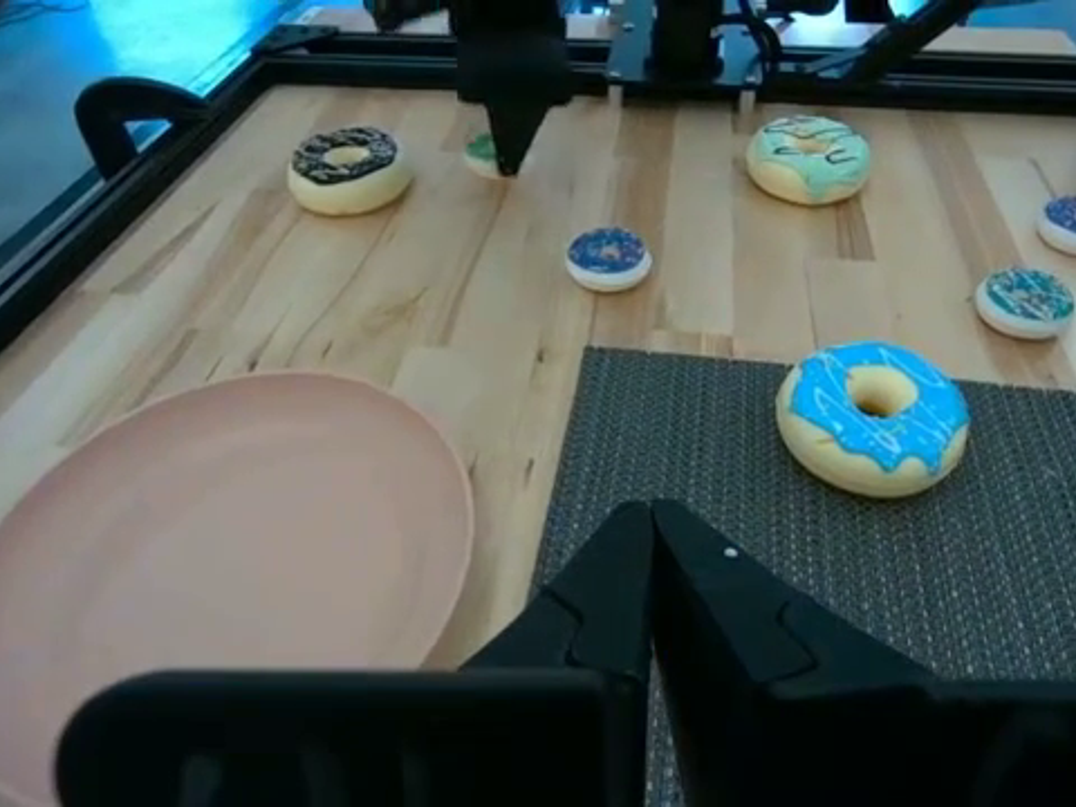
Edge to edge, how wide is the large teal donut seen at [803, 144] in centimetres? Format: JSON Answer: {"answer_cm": 7.8}
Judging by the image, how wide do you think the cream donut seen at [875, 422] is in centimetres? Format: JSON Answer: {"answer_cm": 8.0}
